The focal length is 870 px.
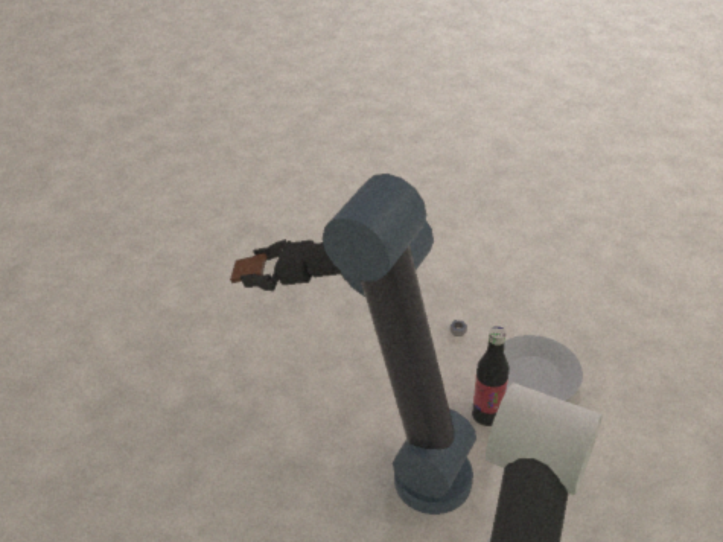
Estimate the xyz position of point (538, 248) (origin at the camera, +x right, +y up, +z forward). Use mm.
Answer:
(420, 52, 2067)

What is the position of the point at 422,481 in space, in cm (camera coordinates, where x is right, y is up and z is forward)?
(10.5, -36.4, 149.2)

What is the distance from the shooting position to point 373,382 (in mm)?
1765

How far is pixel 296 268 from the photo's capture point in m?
1.392

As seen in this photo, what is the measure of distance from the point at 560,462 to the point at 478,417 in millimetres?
699

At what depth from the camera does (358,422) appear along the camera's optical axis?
1690 mm

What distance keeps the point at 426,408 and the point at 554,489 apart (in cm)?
44.3

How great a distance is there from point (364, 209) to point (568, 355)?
76.5 cm

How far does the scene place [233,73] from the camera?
270.8cm

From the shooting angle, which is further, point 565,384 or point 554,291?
point 554,291

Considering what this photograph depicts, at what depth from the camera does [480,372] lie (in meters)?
1.596

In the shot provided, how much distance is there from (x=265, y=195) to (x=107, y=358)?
0.628 m

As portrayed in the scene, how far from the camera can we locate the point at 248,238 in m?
2.115

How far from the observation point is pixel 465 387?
1751 millimetres

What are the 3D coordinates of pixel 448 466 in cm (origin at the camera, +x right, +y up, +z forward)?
(14.6, -33.0, 145.8)

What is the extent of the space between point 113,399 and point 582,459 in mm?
1077

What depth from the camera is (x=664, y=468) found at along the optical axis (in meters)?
1.596

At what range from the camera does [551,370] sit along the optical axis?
1775mm

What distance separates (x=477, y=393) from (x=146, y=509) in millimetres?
639
